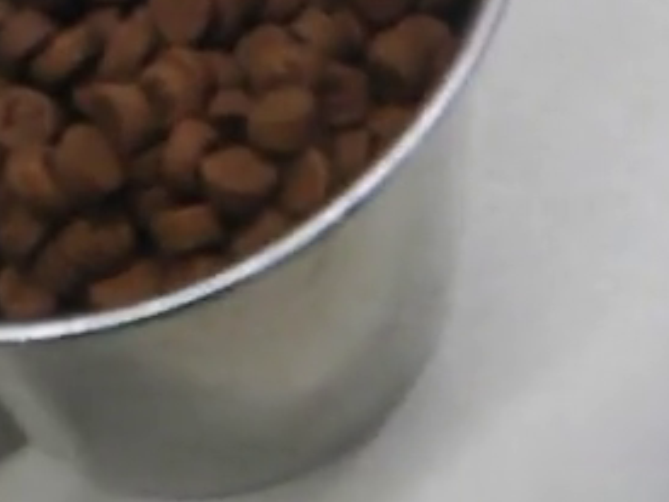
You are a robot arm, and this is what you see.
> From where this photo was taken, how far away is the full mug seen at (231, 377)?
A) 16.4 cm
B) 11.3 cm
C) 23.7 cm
B
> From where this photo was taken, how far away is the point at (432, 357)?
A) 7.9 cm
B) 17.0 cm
B
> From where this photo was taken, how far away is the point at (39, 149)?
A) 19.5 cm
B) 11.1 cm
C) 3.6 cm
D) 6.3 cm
B
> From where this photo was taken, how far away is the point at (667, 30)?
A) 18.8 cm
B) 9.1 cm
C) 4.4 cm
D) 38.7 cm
A
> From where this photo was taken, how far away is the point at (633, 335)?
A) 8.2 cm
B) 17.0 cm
B
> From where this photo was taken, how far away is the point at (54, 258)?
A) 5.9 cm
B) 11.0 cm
B
